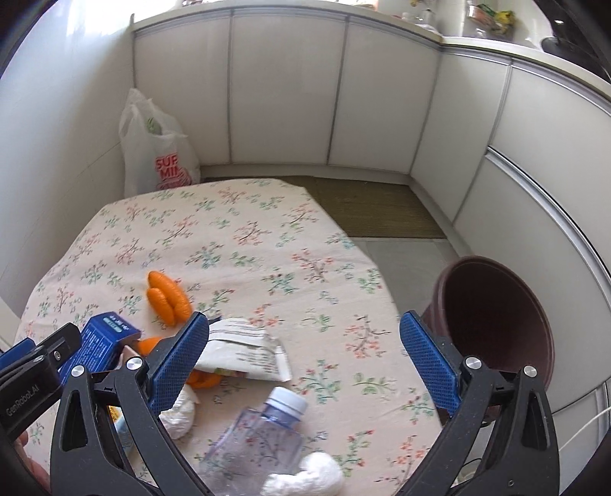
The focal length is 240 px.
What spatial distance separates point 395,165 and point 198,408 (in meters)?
1.100

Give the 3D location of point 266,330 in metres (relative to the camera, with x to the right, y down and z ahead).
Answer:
(-0.040, 0.084, 0.228)

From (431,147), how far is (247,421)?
1.044 metres

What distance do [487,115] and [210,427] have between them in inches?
36.66

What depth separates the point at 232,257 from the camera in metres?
0.308

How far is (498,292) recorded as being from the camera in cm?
31.3

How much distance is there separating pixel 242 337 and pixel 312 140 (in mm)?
850

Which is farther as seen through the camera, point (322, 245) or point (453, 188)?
point (453, 188)

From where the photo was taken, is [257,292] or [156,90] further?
[156,90]

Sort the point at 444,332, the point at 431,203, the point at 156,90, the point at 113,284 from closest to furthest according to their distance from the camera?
the point at 444,332 < the point at 113,284 < the point at 156,90 < the point at 431,203

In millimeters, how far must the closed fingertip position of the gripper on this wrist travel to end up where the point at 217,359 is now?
108

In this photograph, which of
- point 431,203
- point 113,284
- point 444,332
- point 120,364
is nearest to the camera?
point 120,364

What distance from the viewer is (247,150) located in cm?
87.5

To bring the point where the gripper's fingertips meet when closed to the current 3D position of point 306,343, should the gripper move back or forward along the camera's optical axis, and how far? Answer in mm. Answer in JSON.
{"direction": "forward", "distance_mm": 103}

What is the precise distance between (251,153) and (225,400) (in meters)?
0.897

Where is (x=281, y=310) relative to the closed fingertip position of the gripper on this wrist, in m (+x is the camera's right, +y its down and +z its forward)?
(-0.029, 0.033, 0.131)

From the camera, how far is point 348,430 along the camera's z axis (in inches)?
6.58

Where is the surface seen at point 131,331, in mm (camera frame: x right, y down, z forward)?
(-187, 89, 190)

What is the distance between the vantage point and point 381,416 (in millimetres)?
177

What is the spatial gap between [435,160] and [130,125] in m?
1.131

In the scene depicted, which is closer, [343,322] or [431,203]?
[343,322]

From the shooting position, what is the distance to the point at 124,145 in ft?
1.868

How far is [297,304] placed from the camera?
267 millimetres

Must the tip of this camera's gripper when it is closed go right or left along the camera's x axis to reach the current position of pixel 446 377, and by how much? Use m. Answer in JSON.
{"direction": "right", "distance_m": 0.048}

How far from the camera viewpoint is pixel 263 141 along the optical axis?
856 mm

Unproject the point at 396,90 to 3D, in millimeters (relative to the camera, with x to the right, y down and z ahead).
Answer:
(358, -628, 727)

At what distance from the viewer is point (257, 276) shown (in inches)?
11.38
